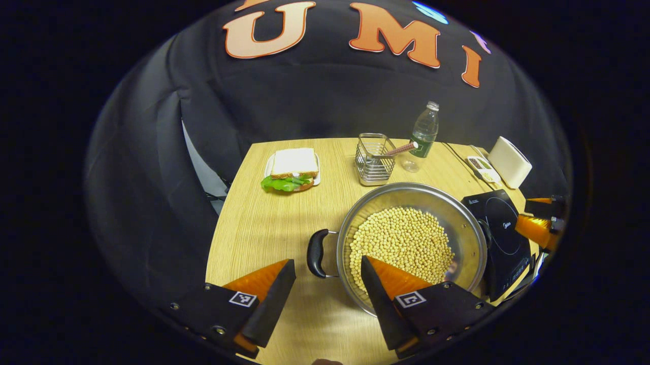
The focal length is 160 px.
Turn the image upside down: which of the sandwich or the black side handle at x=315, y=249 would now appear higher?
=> the black side handle
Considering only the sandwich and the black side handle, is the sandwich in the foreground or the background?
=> the background
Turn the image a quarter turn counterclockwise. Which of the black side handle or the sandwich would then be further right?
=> the black side handle
